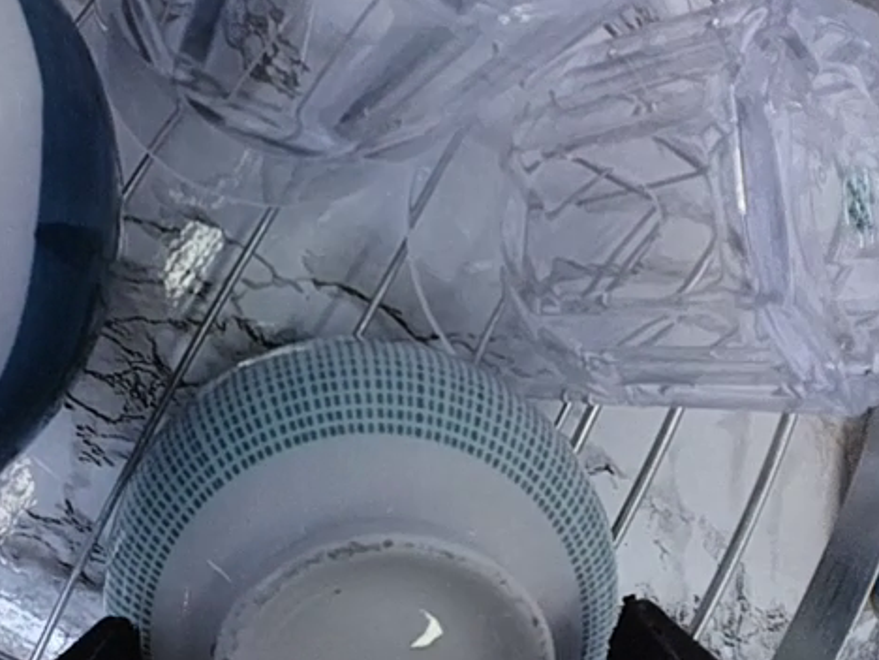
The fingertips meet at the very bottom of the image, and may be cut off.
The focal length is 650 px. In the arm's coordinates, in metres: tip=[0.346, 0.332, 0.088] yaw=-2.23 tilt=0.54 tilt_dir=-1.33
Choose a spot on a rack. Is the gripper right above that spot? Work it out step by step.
Rack: pixel (878, 495)
Spot straight below the gripper: (371, 654)
Error right in the image ≈ 0.098 m
Error up in the image ≈ 0.018 m
Image right, in the arm's axes = (cos(yaw), sin(yaw)) = (cos(-2.23), sin(-2.23)) = (-0.612, -0.790)
Image up, in the arm's axes = (-sin(yaw), cos(yaw)) = (0.790, -0.612)
Move = error right * image right + error up * image up = 0.098 * (-0.612, -0.790) + 0.018 * (0.790, -0.612) = (-0.046, -0.088) m
New position = tip + move = (0.346, 0.332) + (-0.046, -0.088) = (0.300, 0.244) m
Distance to move = sqrt((-0.046)^2 + (-0.088)^2) = 0.099 m
Lined up (within 0.02 m)? 0.099 >= 0.02, so no
